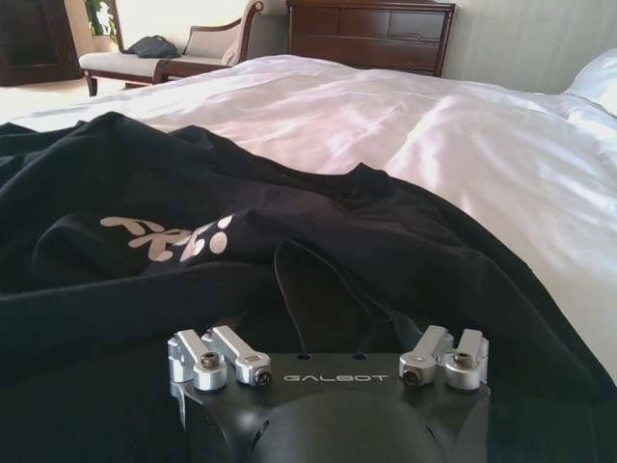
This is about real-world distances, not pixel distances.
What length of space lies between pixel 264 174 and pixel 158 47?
3349 millimetres

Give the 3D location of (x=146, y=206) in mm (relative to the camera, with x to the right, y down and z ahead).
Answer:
(-148, -26, 355)

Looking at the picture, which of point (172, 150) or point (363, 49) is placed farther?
point (363, 49)

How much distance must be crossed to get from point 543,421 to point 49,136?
0.527 meters

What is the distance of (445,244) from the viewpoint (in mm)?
269

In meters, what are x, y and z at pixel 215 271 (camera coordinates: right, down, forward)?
(-0.052, 0.022, 0.225)

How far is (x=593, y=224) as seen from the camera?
0.370 meters

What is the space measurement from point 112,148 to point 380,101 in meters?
0.546

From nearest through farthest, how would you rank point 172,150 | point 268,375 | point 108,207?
point 268,375 → point 108,207 → point 172,150

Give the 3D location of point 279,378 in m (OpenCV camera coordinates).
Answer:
(-0.008, 0.047, 0.123)

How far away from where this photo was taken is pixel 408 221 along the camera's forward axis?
30.5 cm

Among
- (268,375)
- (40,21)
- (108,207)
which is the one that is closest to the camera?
(268,375)

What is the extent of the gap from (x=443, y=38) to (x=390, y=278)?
258.0 centimetres

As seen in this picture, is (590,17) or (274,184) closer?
(274,184)

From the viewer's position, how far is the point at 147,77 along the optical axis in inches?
117.21

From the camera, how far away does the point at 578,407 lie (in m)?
0.193

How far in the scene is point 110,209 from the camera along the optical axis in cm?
34.6

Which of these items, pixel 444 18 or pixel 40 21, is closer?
pixel 444 18

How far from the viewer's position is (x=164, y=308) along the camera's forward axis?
211 mm

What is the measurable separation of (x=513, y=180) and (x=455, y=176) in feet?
0.241

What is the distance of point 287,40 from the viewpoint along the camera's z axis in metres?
2.716

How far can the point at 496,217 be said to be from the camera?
0.369 m

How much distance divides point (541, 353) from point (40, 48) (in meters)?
4.981
